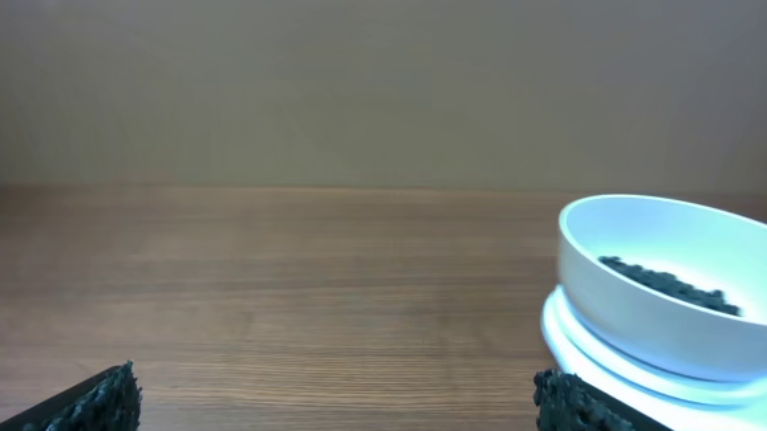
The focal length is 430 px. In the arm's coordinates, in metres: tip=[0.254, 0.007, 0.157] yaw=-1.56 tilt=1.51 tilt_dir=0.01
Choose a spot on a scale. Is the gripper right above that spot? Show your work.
Scale: pixel (717, 411)
Where the gripper would land: below the picture
Offset right in the picture ≈ 0.231 m
Offset up in the picture ≈ 0.113 m
Picture right, in the arm's axes = (cos(yaw), sin(yaw)) = (cos(-1.56), sin(-1.56)) = (0.011, -1.000)
Picture up, in the arm's axes = (-sin(yaw), cos(yaw)) = (1.000, 0.011)
Move = offset right × picture right + offset up × picture up = 0.231 × (0.011, -1.000) + 0.113 × (1.000, 0.011) = (0.116, -0.230) m
New position = tip + move = (0.254, 0.007) + (0.116, -0.230) = (0.370, -0.223) m
Distance to move = √(0.116² + (-0.230)²) = 0.258 m
Lined up (within 0.02 m)? 0.258 ≥ 0.02, so no
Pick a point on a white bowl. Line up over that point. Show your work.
White bowl: pixel (685, 239)
Where the gripper would land: below the picture
Offset right in the picture ≈ 0.279 m
Offset up in the picture ≈ 0.241 m
Picture right, in the arm's axes = (cos(yaw), sin(yaw)) = (cos(-1.56), sin(-1.56)) = (0.011, -1.000)
Picture up, in the arm's axes = (-sin(yaw), cos(yaw)) = (1.000, 0.011)
Move = offset right × picture right + offset up × picture up = 0.279 × (0.011, -1.000) + 0.241 × (1.000, 0.011) = (0.244, -0.276) m
New position = tip + move = (0.254, 0.007) + (0.244, -0.276) = (0.498, -0.269) m
Distance to move = √(0.244² + (-0.276)²) = 0.368 m
Lined up before moving (within 0.02 m)? 0.368 ≥ 0.02, so no
